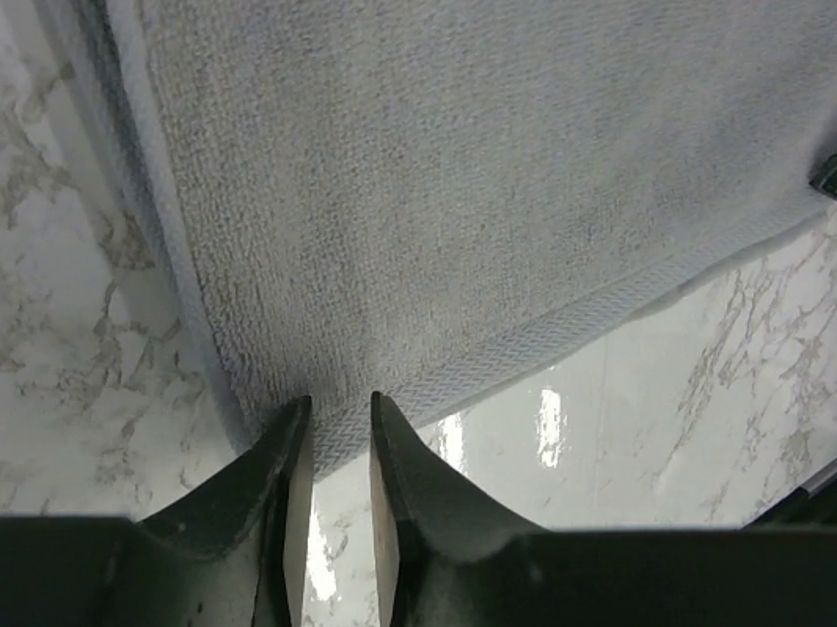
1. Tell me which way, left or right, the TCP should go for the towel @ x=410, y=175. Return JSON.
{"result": "right"}
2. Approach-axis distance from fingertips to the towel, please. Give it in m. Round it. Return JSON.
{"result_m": 0.04}
